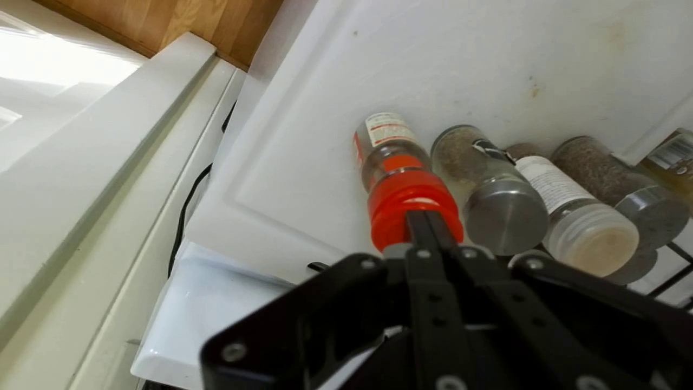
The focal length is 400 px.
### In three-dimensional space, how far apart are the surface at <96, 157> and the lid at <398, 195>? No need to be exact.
approx. 0.48m

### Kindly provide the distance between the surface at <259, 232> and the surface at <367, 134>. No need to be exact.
approx. 0.13m

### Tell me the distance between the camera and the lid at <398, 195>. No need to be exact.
approx. 0.17m

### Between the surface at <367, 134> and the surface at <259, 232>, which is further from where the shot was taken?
the surface at <259, 232>

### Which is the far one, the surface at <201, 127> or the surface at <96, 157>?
the surface at <201, 127>

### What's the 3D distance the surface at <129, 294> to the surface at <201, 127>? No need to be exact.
approx. 0.42m

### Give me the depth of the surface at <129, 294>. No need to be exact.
approx. 0.41m

